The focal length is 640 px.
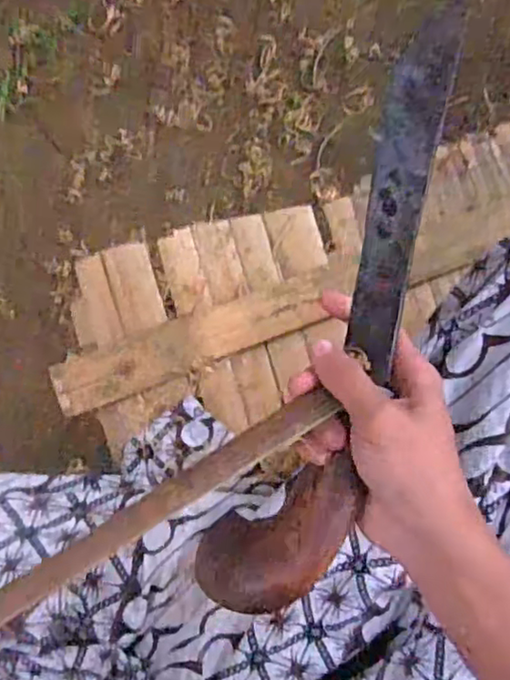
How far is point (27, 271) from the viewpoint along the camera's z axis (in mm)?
1101

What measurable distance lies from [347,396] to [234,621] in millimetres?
215

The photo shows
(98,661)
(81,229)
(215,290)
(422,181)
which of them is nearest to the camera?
(422,181)

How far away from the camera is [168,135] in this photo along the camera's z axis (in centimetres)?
111.4

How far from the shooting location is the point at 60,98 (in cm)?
114.0

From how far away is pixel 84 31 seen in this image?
1.169 meters

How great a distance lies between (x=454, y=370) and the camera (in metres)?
0.417

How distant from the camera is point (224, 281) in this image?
1.862ft

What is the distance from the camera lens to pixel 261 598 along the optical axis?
32.0 centimetres

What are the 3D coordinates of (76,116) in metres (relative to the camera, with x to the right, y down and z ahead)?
(-0.310, -0.387, 1.130)

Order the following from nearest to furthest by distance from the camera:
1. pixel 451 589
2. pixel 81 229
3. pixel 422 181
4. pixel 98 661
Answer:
pixel 451 589 < pixel 422 181 < pixel 98 661 < pixel 81 229

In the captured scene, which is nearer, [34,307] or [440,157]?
[440,157]

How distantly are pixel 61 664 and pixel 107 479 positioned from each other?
14.6 cm

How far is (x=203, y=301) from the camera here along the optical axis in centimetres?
56.5

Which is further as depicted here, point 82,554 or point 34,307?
point 34,307

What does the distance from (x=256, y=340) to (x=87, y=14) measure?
0.908m

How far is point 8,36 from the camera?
46.12 inches

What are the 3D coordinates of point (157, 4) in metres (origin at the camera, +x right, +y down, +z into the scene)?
(-0.173, -0.589, 1.161)

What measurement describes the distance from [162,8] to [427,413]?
1072 millimetres

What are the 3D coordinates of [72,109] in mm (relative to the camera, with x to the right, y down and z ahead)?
(-317, -399, 1134)

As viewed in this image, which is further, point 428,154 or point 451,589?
point 428,154

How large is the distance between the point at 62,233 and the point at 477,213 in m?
0.742

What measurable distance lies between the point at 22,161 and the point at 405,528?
3.326ft
